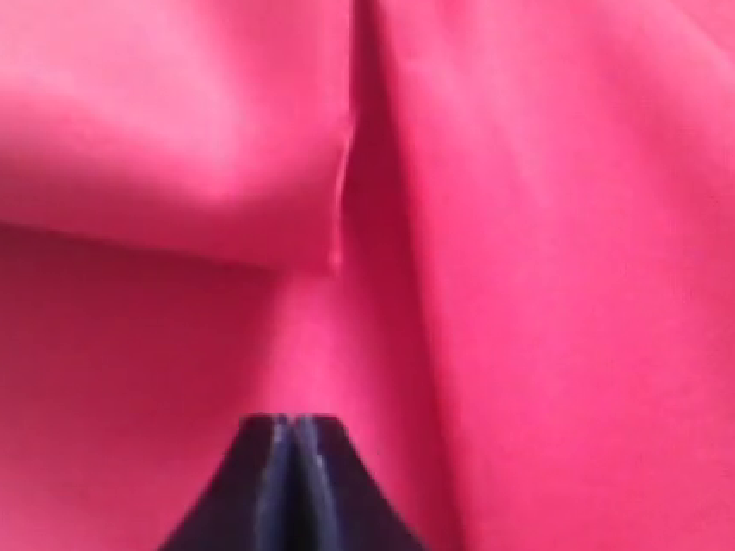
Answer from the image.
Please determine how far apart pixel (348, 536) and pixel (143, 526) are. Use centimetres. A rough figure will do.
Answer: 8 cm
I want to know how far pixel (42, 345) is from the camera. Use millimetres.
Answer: 158 mm
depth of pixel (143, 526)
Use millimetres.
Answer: 148 mm
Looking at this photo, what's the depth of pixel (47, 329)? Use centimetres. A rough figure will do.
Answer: 16 cm
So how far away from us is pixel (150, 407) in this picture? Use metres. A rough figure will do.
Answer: 0.16 m
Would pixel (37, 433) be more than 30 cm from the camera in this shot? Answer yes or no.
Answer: no
